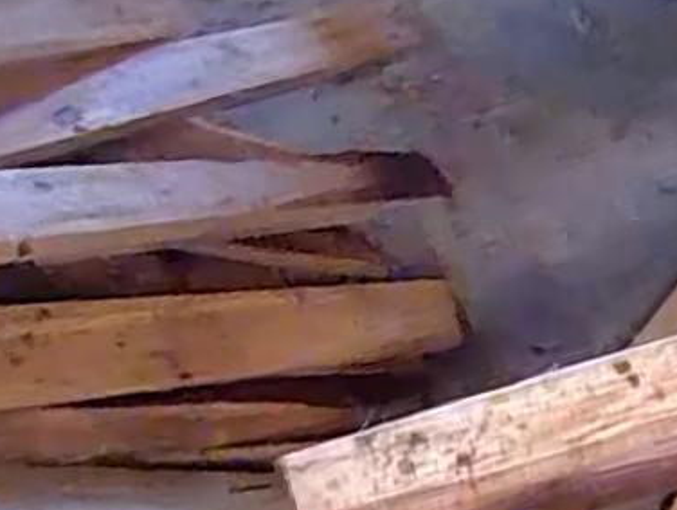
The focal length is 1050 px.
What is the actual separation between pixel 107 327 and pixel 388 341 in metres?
0.23

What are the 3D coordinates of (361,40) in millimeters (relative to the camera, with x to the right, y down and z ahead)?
(20, -186, 915)

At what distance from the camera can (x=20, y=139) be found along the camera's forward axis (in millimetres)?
598

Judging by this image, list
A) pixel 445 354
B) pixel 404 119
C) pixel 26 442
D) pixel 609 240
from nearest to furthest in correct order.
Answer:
pixel 26 442 → pixel 445 354 → pixel 609 240 → pixel 404 119

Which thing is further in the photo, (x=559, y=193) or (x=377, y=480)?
(x=559, y=193)

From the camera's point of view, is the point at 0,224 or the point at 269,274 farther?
the point at 269,274

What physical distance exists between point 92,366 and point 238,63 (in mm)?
318

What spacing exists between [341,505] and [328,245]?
35.5 centimetres

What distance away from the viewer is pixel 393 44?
95.1 cm

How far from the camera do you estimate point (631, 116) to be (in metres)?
0.95

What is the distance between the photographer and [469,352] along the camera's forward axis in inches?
29.70

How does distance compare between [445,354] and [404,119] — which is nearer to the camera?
[445,354]

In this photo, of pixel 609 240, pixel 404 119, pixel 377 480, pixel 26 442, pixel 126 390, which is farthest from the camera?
pixel 404 119

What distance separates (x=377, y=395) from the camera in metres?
0.70

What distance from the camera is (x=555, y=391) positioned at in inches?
17.41

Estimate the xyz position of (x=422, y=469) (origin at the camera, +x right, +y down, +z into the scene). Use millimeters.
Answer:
(37, 93, 452)

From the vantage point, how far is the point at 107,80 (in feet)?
2.23

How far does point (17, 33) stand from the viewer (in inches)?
25.22

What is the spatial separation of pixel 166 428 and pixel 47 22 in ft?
0.90

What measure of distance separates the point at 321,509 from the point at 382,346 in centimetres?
26.3

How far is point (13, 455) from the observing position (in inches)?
19.66

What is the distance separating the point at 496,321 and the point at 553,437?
0.34 metres

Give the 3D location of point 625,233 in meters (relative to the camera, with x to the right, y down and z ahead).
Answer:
(0.234, -0.017, 0.848)
